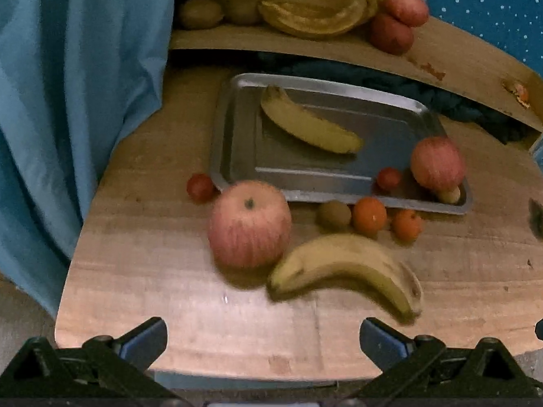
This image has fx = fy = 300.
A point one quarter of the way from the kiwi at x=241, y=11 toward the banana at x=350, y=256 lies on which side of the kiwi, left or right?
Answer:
right
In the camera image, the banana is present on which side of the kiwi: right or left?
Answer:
right
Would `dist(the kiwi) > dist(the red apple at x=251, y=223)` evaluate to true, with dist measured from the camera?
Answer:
yes
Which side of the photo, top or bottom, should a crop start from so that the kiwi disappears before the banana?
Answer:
top
